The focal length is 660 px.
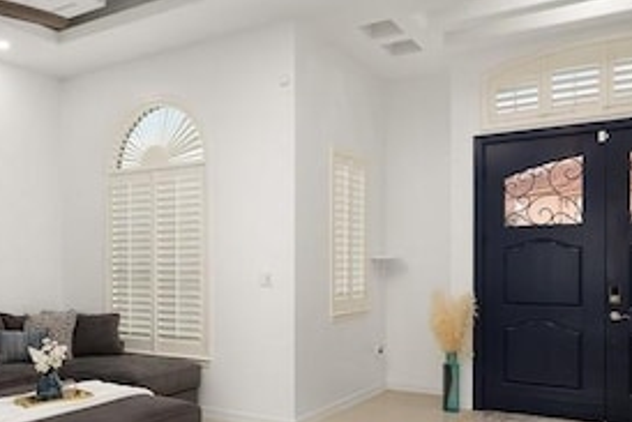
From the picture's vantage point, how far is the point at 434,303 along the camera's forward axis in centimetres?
656

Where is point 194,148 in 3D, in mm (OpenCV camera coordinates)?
(-1090, -542, 5820)

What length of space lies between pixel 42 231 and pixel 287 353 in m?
2.85

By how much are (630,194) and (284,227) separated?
2812 mm

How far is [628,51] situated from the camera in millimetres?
6219

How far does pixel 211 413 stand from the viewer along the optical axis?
18.1 ft

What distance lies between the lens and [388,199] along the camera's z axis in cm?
738

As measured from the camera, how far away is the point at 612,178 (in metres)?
6.12

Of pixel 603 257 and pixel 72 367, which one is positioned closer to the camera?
pixel 72 367

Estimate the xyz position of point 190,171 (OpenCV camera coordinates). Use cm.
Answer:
(-113, -34, 579)

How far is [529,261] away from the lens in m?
6.35

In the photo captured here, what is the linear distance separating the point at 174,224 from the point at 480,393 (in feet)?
10.5

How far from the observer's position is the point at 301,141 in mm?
5497

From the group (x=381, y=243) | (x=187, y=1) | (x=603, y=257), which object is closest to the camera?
(x=187, y=1)

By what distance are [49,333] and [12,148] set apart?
1900mm

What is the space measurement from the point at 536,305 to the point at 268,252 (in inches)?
97.4

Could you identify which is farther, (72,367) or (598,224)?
(598,224)

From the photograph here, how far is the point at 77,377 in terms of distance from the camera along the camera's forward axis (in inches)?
196

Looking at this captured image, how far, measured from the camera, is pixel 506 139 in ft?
21.4

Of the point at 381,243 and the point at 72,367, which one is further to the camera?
the point at 381,243

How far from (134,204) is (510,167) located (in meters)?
3.39

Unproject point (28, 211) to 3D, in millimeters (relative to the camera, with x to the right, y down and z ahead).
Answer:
(-2830, -19, 6125)

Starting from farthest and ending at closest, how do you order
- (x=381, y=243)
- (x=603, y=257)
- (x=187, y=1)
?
(x=381, y=243)
(x=603, y=257)
(x=187, y=1)
